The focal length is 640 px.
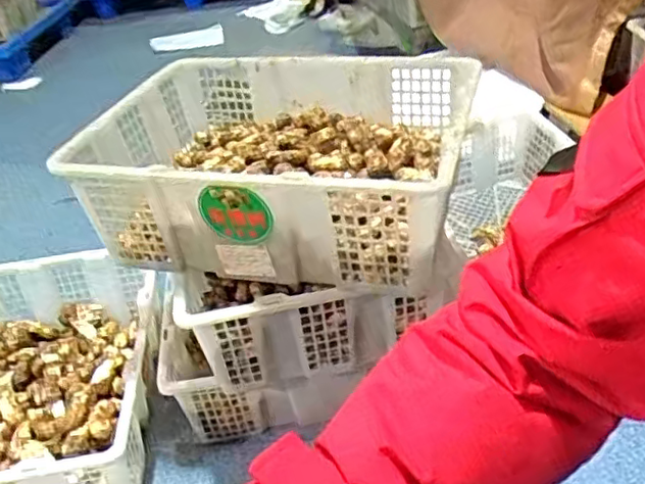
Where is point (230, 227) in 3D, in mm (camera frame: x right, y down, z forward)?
(-105, -17, 732)

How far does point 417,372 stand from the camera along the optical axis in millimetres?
387

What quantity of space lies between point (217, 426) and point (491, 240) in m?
0.629

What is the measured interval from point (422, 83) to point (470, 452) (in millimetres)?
618

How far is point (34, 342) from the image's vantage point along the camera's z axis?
3.649ft

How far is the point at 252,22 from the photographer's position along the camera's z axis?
2.276 metres

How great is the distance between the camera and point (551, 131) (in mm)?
1384

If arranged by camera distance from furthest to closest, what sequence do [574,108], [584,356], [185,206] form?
1. [574,108]
2. [185,206]
3. [584,356]

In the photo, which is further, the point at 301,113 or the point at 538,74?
the point at 538,74

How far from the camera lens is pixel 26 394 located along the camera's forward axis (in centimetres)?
102.4

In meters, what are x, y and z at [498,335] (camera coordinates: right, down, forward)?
(0.102, 0.054, 0.373)

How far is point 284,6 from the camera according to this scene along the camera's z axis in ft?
7.412

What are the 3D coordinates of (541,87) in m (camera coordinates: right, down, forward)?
(0.523, -0.370, 1.538)

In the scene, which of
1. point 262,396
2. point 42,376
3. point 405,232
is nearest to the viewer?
point 405,232

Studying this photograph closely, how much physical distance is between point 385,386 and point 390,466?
0.048 m

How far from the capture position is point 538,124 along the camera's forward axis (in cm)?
138.0

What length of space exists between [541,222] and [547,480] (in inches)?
6.15

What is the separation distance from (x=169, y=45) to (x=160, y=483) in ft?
5.869

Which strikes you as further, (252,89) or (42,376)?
(42,376)

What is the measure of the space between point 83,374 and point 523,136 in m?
0.987

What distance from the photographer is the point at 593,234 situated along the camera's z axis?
1.034 feet

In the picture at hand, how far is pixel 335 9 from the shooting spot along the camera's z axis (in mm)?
2239

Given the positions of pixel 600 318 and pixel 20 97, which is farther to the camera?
pixel 20 97
